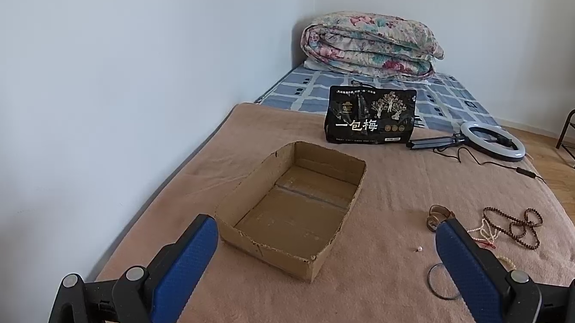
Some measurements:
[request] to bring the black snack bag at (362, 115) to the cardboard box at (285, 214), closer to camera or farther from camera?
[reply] closer
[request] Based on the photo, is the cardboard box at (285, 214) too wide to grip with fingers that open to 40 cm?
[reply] no
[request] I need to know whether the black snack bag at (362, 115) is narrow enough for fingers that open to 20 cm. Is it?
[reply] yes
